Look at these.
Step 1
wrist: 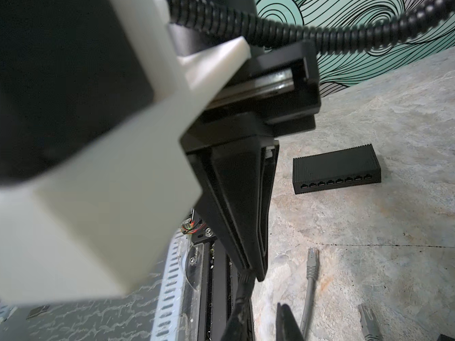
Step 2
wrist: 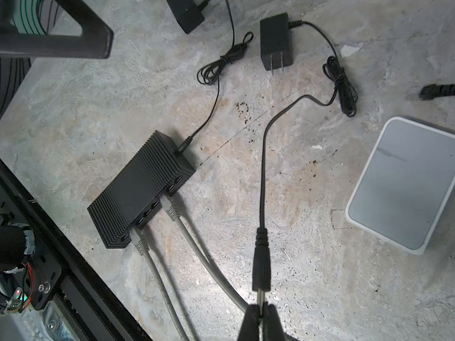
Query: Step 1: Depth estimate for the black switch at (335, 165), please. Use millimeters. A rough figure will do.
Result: 394 mm, roughly.
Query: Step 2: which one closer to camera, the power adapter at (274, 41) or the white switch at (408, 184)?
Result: Closer: the white switch
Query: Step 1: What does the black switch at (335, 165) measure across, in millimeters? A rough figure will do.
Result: About 68 mm.
